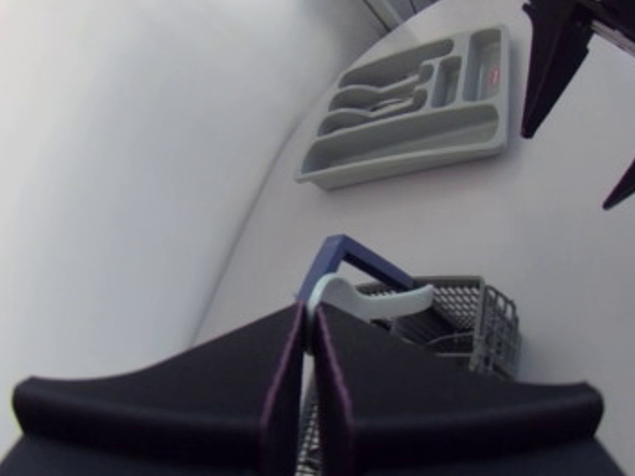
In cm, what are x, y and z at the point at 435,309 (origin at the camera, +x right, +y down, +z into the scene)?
(10.6, 6.5, 35.5)

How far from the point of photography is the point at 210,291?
2.611 feet

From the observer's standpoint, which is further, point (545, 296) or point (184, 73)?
point (184, 73)

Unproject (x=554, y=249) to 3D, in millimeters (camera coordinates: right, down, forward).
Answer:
(244, 14, 371)

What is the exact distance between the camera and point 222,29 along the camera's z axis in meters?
0.849

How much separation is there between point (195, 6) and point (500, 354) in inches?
35.62

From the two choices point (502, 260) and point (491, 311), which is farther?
point (502, 260)

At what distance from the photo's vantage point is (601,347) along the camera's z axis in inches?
11.38

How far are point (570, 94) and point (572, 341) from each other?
0.328 m

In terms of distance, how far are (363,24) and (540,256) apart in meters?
1.127

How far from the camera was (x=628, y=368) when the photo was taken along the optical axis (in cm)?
26.1

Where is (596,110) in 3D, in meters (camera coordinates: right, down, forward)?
(0.346, -0.152, 0.403)

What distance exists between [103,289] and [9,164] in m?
0.275

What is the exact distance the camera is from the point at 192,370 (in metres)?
0.057

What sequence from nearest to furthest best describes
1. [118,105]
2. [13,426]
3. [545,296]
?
[545,296] → [13,426] → [118,105]

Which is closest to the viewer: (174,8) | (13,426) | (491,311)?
(491,311)

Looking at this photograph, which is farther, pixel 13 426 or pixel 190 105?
pixel 190 105

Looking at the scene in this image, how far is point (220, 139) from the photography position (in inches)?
32.91

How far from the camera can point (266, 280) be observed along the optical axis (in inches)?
27.09

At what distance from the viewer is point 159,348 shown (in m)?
0.709

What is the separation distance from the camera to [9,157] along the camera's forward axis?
53.3 centimetres

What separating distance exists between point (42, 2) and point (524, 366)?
0.936 meters

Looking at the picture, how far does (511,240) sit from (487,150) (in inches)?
4.72
